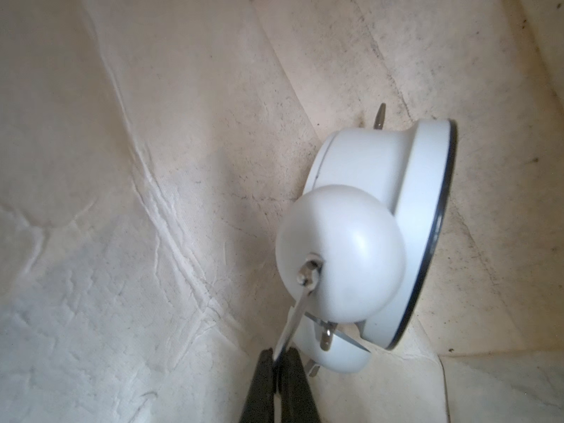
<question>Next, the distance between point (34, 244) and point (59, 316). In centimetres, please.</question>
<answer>4.1 cm</answer>
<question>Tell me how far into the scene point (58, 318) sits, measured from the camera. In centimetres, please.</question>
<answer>13.0 cm</answer>
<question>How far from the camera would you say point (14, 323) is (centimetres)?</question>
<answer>12.1 cm</answer>
